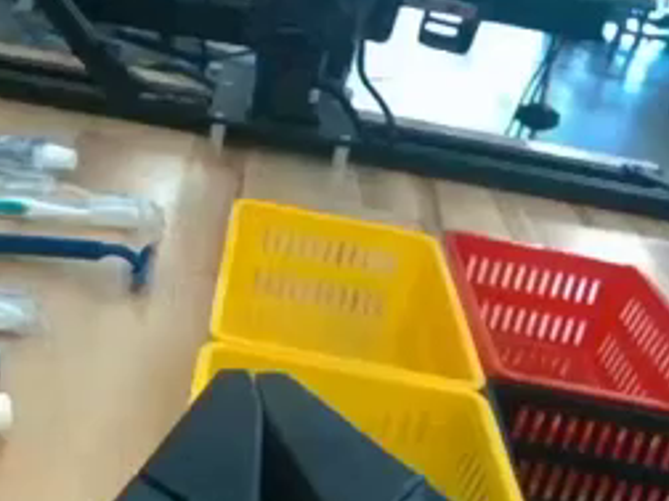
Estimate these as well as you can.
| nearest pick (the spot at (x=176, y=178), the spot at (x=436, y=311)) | The spot at (x=436, y=311) |
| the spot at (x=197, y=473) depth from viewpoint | 0.074m |
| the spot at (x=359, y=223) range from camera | 0.484m |
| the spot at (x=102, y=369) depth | 0.400m |
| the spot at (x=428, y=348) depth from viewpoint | 0.427m |
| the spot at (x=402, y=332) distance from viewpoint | 0.481m |
